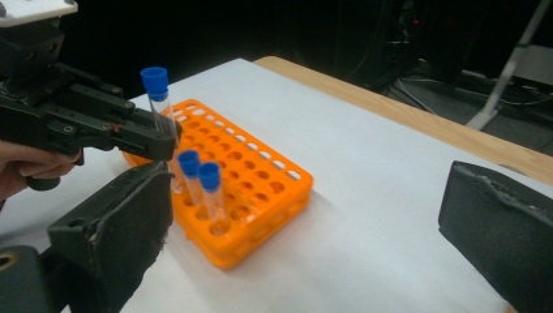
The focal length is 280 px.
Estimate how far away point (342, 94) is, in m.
0.555
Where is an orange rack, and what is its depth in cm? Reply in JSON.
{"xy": [268, 184], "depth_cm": 28.4}
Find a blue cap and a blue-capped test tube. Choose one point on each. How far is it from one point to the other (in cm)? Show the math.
Blue cap: pixel (208, 170), depth ≈ 20.7 cm
Blue-capped test tube: pixel (189, 158), depth ≈ 21.5 cm
Gap in the image plane ≈ 1.8 cm
Depth gap = 21.5 - 20.7 = 0.8 cm
Total distance = √(gap in the image plane² + depth gap²) = √(1.8² + 0.8²) = 2.0 cm
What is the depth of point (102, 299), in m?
0.059
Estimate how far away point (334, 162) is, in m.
0.376
